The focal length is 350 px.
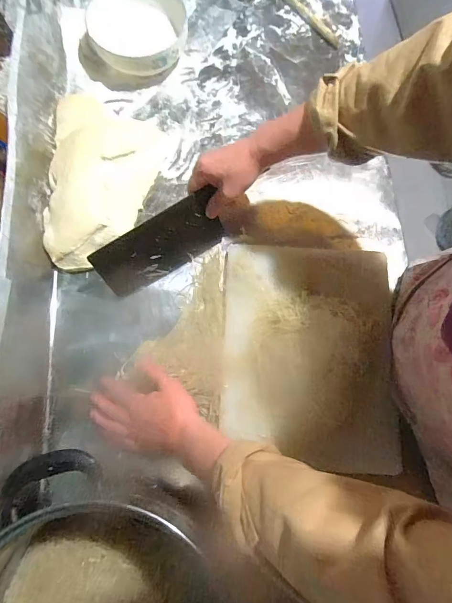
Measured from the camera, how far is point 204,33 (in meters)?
0.720

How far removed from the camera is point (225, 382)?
21.39 inches

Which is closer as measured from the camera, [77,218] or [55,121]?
[77,218]

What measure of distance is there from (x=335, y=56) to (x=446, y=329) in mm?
663

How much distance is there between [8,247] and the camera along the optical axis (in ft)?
1.719

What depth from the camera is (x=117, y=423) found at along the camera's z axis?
49.8 centimetres

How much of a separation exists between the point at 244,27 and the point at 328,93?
469 millimetres

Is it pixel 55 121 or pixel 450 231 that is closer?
pixel 55 121

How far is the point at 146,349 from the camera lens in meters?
0.557

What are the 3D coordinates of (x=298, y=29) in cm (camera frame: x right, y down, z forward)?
(15.1, -56.6, 73.7)

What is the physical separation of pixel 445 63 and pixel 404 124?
0.066 metres

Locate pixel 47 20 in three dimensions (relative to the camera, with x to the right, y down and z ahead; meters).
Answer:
(-0.335, -0.526, 0.662)

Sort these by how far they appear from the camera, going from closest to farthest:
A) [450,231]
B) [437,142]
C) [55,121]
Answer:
[437,142], [55,121], [450,231]

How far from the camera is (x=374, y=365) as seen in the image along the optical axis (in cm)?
51.4

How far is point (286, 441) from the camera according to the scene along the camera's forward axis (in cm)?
51.3

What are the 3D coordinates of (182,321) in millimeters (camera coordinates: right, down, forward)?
(-73, 33, 588)

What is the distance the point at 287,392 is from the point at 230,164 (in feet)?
1.112

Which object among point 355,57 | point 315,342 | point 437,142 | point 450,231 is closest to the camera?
point 437,142

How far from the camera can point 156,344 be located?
1.861 feet

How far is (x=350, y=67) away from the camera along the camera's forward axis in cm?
39.6

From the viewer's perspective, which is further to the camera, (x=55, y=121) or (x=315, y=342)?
(x=55, y=121)

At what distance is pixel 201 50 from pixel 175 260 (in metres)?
0.453

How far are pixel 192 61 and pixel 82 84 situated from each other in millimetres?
224
